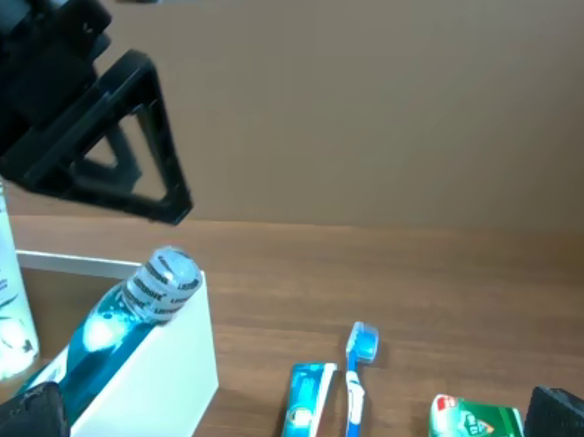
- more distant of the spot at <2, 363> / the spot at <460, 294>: The spot at <460, 294>.
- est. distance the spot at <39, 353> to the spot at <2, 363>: 0.033m.
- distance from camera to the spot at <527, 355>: 0.386m.
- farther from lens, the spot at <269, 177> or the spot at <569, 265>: The spot at <269, 177>.
